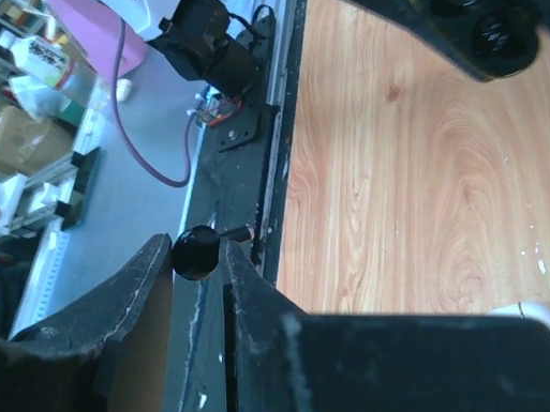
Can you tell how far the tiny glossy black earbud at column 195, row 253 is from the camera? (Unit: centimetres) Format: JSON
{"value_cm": 14.2}
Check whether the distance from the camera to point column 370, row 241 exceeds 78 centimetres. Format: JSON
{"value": false}
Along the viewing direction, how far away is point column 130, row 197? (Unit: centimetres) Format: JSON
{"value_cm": 69.8}
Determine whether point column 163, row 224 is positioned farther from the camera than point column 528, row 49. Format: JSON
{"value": true}
